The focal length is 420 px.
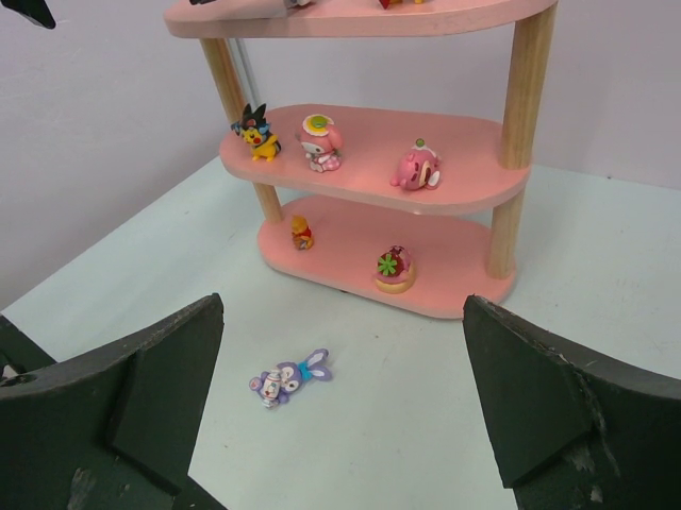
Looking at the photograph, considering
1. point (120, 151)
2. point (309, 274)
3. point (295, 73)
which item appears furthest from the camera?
point (295, 73)

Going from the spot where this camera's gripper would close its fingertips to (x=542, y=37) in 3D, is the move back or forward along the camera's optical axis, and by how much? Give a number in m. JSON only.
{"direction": "forward", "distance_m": 0.174}

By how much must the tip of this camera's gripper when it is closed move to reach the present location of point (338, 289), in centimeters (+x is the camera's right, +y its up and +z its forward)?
(-0.8, -2.8, 44.1)

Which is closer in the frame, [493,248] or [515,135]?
[515,135]

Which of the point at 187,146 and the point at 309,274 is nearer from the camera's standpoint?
the point at 309,274

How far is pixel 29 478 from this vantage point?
62 millimetres

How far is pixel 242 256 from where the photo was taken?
0.675 metres

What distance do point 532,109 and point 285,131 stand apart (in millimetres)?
304

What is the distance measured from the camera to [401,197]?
0.408 m

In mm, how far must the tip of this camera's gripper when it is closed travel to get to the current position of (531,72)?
301

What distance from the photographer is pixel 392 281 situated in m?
0.519

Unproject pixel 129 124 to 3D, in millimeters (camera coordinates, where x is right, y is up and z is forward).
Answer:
(-422, 260, 806)

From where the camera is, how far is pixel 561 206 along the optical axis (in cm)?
64.2

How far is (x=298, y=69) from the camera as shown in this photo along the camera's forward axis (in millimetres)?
899

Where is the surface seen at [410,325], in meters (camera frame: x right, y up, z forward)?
(0.082, -0.086, 0.528)

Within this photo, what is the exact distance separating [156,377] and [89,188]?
32.66 inches

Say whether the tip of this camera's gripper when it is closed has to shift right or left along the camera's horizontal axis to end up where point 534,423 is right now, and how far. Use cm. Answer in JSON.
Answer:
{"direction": "right", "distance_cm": 4.4}

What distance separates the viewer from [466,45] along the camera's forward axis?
0.673 metres

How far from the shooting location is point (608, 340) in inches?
18.49

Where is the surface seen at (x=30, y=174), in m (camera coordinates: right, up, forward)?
(-0.534, 0.141, 0.697)

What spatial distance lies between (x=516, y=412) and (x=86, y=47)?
87.3cm

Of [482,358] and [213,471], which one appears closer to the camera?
[482,358]

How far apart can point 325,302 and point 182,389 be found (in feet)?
1.531

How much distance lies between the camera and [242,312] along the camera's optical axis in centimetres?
58.9

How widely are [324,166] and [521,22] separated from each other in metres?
0.226

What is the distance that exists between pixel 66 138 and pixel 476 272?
28.46 inches

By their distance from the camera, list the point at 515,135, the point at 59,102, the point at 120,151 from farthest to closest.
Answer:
the point at 120,151, the point at 59,102, the point at 515,135
